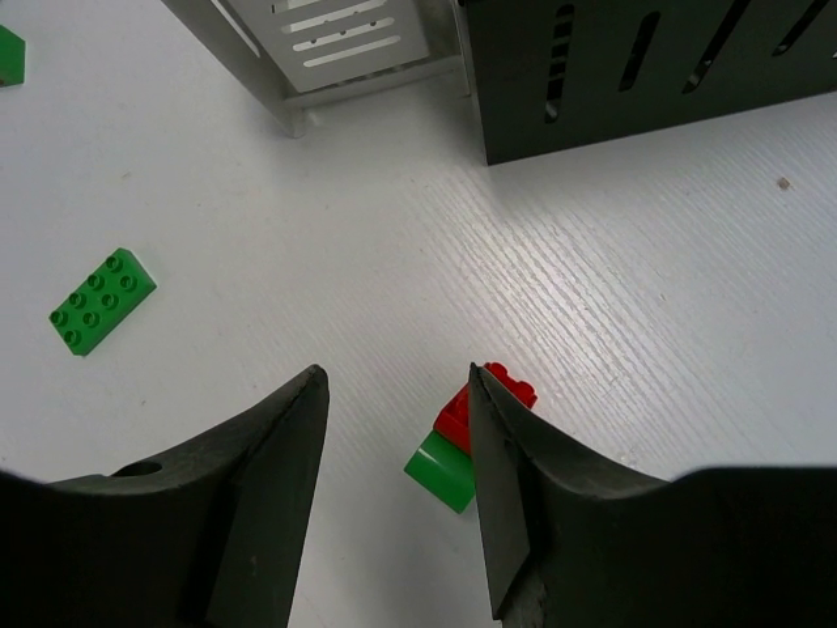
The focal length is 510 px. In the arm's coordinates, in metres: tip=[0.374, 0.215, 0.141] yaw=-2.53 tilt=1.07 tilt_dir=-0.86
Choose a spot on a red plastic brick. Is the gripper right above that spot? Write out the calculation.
Red plastic brick: pixel (451, 421)
Spot straight below the gripper: (446, 392)
Error right in the image: about 0.007 m
Error up in the image: about -0.014 m
Image right, in the arm's axes = (cos(yaw), sin(yaw)) = (cos(-2.53), sin(-2.53)) = (-0.819, -0.574)
Image up, in the arm's axes = (-sin(yaw), cos(yaw)) = (0.574, -0.819)
Move = error right * image right + error up * image up = 0.007 * (-0.819, -0.574) + (-0.014) * (0.574, -0.819) = (-0.014, 0.007) m
New position = tip + move = (0.374, 0.215) + (-0.014, 0.007) = (0.360, 0.222) m
Distance to move = sqrt((-0.014)^2 + 0.007^2) = 0.016 m
Lined up (within 0.02 m)? 0.016 < 0.02, so yes
